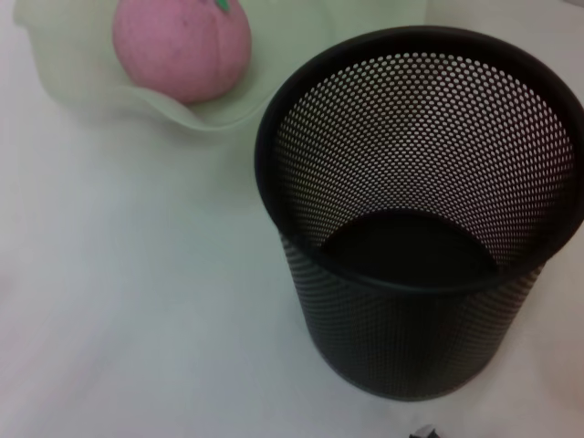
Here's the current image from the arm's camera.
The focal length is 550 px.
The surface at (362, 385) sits 7.6 inches from the camera.
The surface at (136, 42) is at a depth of 9.9 inches.
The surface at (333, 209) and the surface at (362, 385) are 2.6 inches apart.
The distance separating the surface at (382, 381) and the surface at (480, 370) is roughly 1.5 inches.
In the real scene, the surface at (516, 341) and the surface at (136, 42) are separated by 8.0 inches, point to point.
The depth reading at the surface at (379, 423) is 7.5 inches.
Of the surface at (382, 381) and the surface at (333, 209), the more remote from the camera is the surface at (333, 209).
